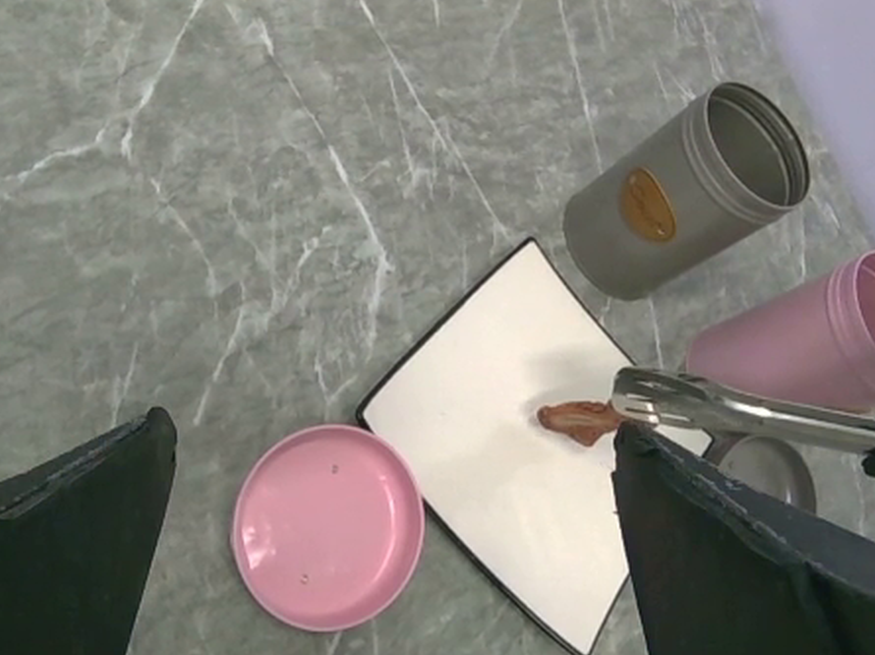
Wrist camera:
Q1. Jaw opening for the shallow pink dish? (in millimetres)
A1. about 109 millimetres

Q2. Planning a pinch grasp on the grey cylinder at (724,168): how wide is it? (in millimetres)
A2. about 97 millimetres

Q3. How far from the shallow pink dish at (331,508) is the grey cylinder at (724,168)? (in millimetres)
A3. about 332 millimetres

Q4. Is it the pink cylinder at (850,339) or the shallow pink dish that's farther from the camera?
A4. the pink cylinder

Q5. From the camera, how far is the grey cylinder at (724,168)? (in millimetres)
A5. about 502 millimetres

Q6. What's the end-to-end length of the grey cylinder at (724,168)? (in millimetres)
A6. about 185 millimetres

